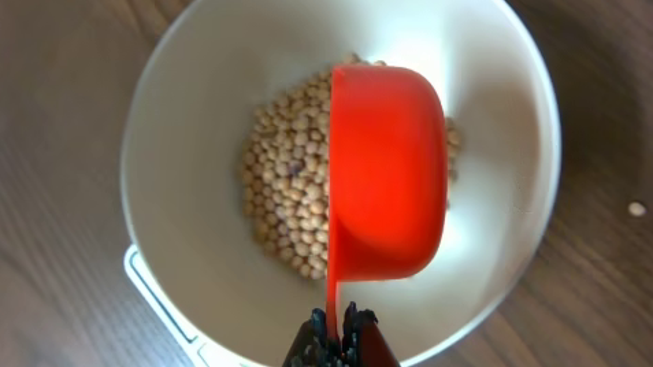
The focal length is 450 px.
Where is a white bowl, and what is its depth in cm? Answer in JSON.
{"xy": [307, 6], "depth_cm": 20.1}
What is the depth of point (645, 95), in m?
0.23
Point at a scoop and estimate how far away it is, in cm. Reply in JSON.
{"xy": [389, 181], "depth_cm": 9.5}
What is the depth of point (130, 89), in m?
0.32
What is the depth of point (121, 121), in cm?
31.5
